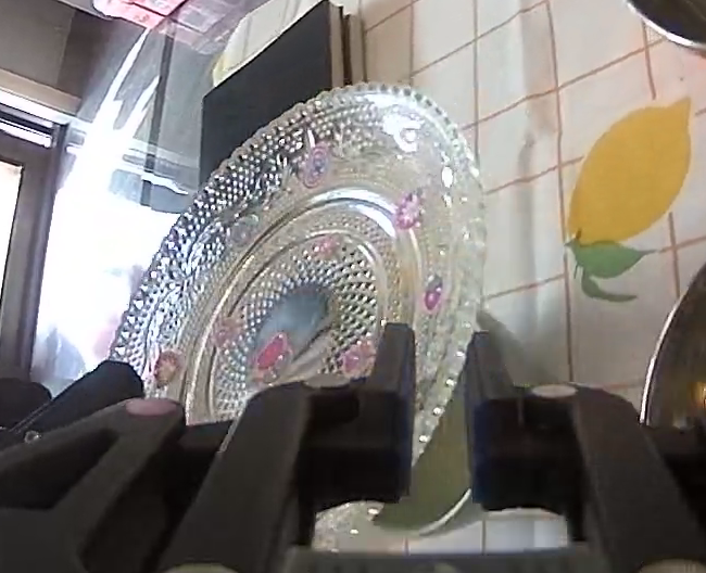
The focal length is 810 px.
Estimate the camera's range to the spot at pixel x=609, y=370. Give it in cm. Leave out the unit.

32.3

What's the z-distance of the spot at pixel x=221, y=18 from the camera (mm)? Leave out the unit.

1745

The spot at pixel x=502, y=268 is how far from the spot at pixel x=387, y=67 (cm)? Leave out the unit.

17.1

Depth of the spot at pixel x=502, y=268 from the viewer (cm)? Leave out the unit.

38.1

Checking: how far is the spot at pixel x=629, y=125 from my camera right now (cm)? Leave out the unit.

33.6

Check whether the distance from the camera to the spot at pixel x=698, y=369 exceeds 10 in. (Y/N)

N

